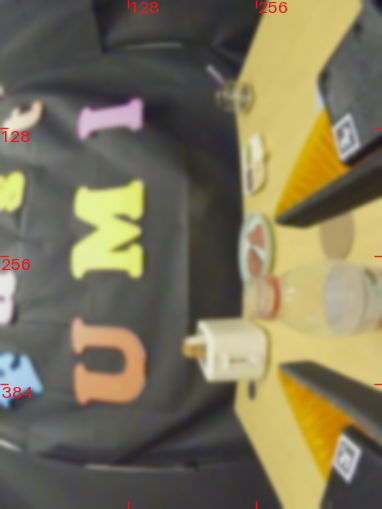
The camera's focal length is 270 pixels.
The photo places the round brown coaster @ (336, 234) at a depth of 333 mm.
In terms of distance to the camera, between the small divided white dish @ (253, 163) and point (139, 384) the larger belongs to point (139, 384).
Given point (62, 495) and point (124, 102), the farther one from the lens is point (124, 102).
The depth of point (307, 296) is 160 mm.
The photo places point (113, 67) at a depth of 976 mm.
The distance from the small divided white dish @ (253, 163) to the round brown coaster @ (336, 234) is 416 mm.
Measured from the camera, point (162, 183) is 907 mm away.
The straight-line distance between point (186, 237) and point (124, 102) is 644 mm.
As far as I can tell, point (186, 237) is 879 mm from the camera.
